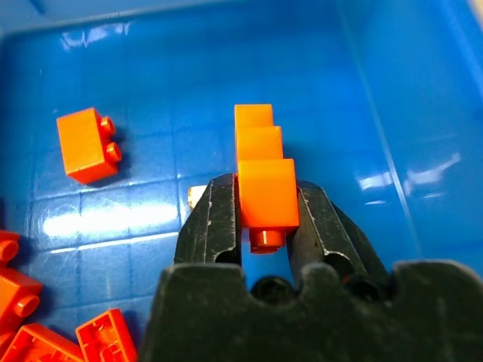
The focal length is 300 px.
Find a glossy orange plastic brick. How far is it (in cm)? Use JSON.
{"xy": [91, 157], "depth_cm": 13.6}
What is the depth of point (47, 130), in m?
0.159
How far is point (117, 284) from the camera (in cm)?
13.1
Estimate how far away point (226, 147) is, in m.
0.153
